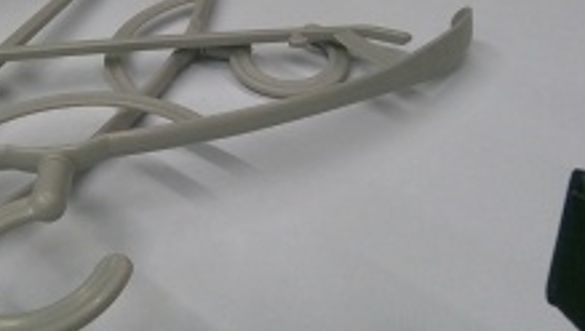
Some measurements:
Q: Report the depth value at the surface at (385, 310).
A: Roughly 20.9 centimeters from the viewpoint.
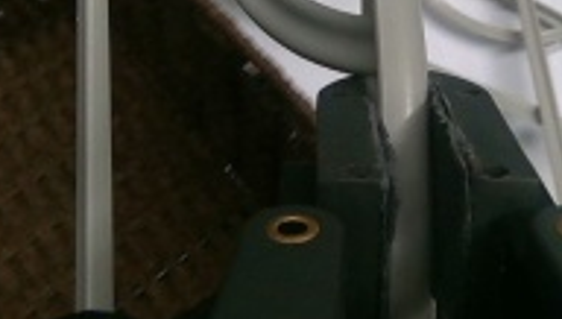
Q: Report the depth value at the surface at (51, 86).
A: Roughly 34.1 centimeters from the viewpoint.
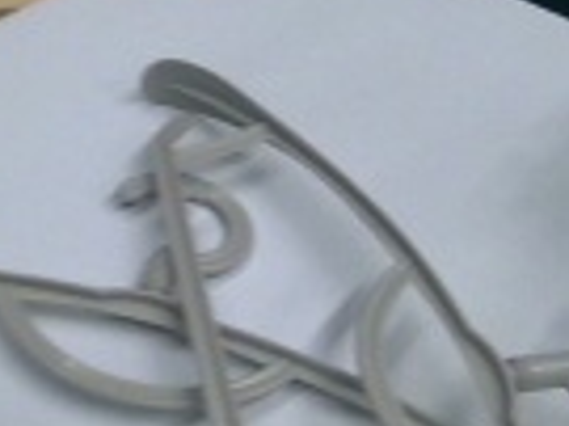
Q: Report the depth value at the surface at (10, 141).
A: Roughly 42.6 centimeters from the viewpoint.
